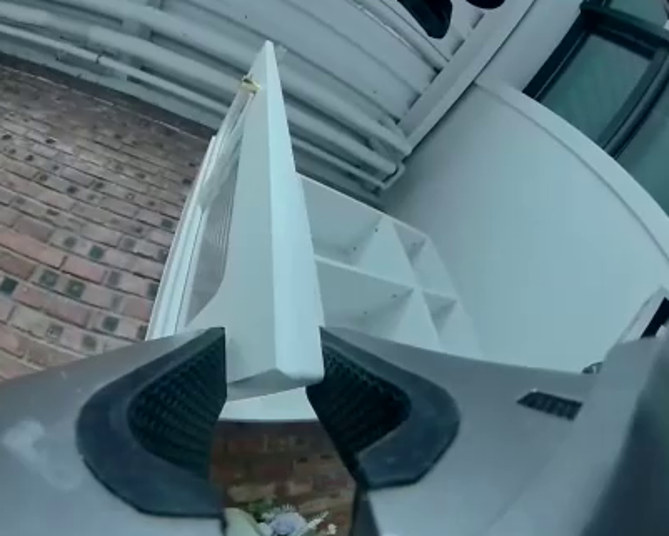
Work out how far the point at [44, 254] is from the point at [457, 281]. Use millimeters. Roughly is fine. Approx. 1658 millimetres
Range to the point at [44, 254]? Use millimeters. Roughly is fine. Approx. 366 millimetres
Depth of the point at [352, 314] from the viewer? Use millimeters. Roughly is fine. Approx. 887 millimetres
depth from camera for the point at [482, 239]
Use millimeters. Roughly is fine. Approx. 1273 millimetres
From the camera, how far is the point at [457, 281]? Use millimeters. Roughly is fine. Approx. 1345 millimetres
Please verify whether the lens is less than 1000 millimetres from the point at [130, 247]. Yes
